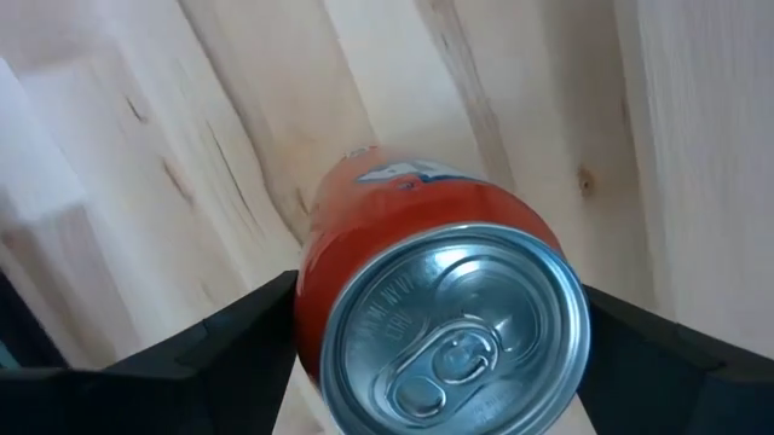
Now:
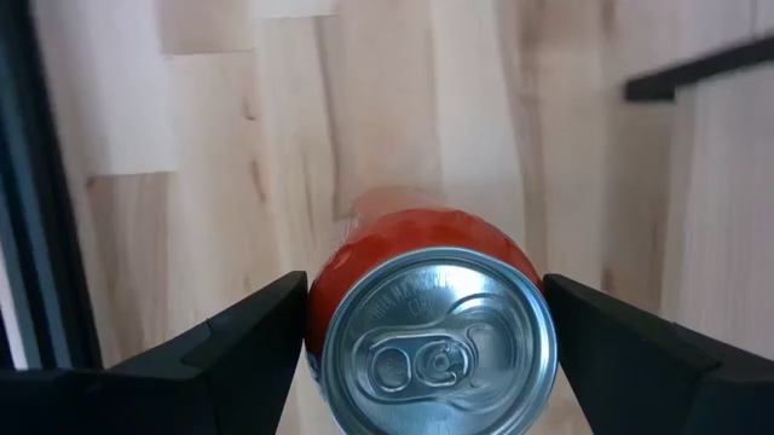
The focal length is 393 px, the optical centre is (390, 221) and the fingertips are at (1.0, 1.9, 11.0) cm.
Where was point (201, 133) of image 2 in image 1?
[97, 151]
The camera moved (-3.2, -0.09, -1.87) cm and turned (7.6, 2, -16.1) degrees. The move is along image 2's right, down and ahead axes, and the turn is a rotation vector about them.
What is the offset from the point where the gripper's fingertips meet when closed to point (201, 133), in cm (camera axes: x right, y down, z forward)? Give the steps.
Same point in image 1: (97, 151)
Lens distortion: small
Corrected for the turn = (97, 151) rotated by (-7.6, -2, 16.1) degrees = (108, 122)
Parallax in x = 108 − 201 = -93 px
Pixels from centre = 108 − 390 = -282 px
Depth = (focal length × move right − pixels from centre × move ahead) / parallax = (393 × (-3.2) − (-282) × (-1.87)) / (-93) = (-1257.6 − 527.34) / (-93) = -1784.94 / (-93) = 19.2 cm
Right of the camera = (x − centre x) × depth / focal length = (201 − 390) × 19.2 / 393 = -9.2 cm
Down from the camera = (y − centre y) × depth / focal length = (133 − 221) × 19.2 / 393 = -4.3 cm
From the fingertips = (right, down, depth) − fingertips = (-9.2, -4.3, 19.2) − (1.0, 1.9, 11.0) = (-10.2, -6.2, 8.2) cm
Between the fingers? no
